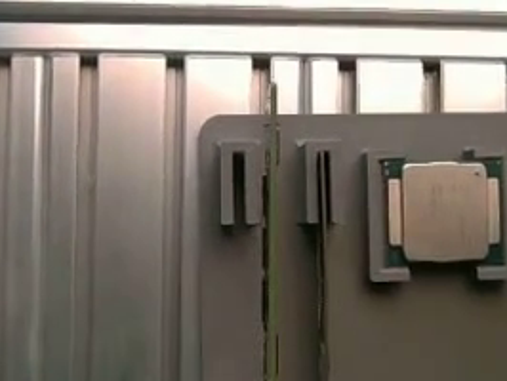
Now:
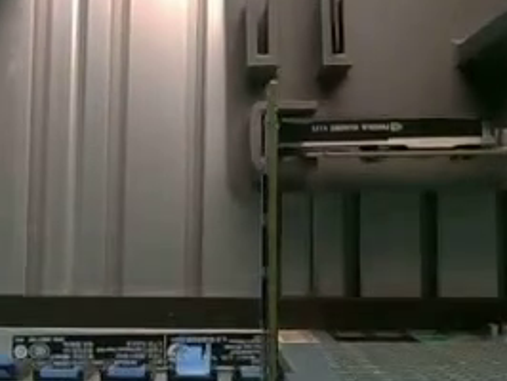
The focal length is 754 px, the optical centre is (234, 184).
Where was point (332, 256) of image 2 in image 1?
out of view
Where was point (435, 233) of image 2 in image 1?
out of view
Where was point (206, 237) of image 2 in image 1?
out of view
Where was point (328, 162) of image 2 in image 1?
out of view
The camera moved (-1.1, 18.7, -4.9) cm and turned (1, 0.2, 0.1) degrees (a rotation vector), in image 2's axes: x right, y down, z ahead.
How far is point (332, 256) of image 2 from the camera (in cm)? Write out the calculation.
In image 1: out of view, so can't triangulate
Depth ≈ 38.0 cm
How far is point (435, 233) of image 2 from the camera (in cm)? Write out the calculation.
In image 1: out of view, so can't triangulate
Depth ≈ 38.4 cm
